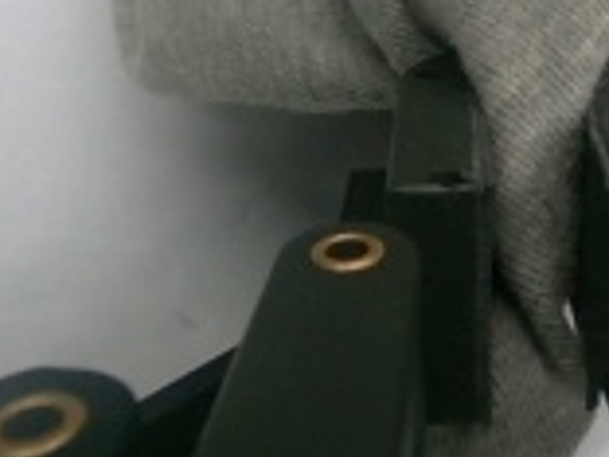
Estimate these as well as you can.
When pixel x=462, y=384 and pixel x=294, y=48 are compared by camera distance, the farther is pixel x=294, y=48.
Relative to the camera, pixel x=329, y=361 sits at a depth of 2.6 inches.
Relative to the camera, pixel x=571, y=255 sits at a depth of 3.8 inches.
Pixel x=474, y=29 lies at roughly 3.9 inches from the camera.
